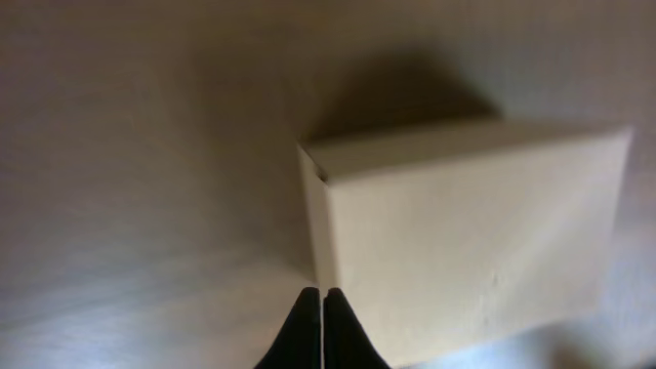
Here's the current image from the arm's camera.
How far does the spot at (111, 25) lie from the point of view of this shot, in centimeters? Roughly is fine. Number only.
21

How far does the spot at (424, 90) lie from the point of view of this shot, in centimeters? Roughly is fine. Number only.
28

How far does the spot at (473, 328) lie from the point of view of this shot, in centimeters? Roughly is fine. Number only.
23

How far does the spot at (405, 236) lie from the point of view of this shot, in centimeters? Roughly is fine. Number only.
19

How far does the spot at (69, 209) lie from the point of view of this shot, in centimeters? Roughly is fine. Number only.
24

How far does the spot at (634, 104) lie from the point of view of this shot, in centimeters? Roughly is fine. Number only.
33

